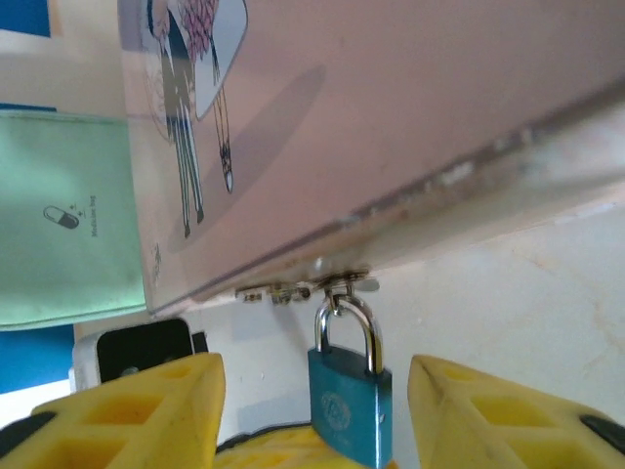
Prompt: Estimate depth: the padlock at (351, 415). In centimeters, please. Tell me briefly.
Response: The camera sees the padlock at (351, 415) at a depth of 10.4 cm.

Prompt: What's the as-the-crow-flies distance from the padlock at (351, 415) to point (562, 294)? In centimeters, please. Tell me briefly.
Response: The real-world distance between the padlock at (351, 415) and point (562, 294) is approximately 6.7 cm.

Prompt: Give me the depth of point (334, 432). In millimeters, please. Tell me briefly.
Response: Along the camera's viewing axis, point (334, 432) is 111 mm out.

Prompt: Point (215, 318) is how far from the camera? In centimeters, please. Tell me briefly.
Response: Relative to the camera, point (215, 318) sits at a depth of 39.0 cm.

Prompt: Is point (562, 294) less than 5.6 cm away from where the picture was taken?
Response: nope

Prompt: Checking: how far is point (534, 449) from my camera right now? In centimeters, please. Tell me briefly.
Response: The camera sees point (534, 449) at a depth of 6.0 cm.

